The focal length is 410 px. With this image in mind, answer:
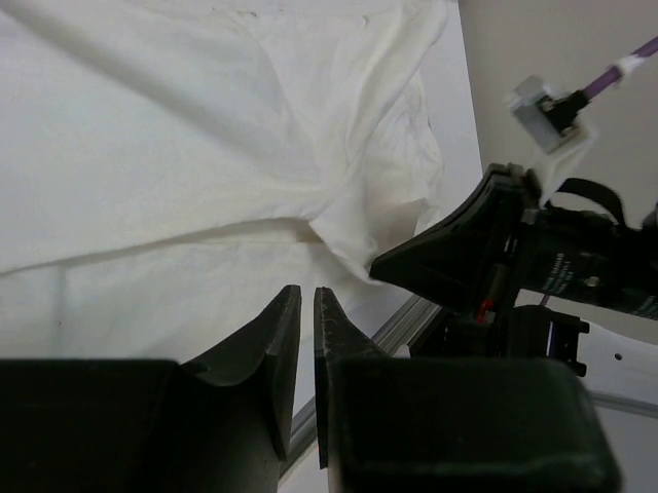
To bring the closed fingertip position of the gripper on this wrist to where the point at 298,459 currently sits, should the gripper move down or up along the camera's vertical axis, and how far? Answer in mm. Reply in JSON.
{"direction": "down", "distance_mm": 149}

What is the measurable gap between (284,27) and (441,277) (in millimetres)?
223

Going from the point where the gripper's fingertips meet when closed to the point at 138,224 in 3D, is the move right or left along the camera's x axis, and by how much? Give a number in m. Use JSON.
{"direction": "left", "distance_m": 0.094}

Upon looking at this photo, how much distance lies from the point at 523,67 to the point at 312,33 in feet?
1.311

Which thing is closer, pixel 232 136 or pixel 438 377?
pixel 438 377

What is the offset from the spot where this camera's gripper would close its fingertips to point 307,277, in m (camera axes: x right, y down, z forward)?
(-0.005, 0.005, 0.176)

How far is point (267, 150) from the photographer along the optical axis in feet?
0.952

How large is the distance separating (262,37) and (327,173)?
0.372 ft

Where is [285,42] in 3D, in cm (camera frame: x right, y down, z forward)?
(-2.7, -15.8, 30.4)

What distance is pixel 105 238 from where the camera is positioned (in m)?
0.205

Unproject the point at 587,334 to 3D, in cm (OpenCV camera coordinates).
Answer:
(27.6, 8.7, 41.4)

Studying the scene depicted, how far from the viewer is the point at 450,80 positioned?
0.553m

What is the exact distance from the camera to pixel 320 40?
33.6 centimetres

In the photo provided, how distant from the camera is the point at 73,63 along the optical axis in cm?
19.3

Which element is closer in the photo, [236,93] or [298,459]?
[236,93]

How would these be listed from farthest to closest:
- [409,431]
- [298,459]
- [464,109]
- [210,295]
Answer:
[464,109], [298,459], [210,295], [409,431]

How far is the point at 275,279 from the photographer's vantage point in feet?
0.975

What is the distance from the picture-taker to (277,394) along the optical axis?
10.1cm

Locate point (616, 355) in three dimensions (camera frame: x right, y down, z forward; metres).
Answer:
(0.299, 0.107, 0.405)

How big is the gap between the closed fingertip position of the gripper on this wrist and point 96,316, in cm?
12.1

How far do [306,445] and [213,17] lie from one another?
0.320m

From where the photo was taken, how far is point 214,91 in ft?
0.835

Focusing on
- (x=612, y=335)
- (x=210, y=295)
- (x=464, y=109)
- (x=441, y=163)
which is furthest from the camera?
(x=464, y=109)

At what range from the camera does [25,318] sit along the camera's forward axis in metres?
0.178

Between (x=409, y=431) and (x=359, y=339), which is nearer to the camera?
(x=409, y=431)

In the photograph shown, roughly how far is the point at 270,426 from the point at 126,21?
0.222m

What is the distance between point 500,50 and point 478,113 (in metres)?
0.091
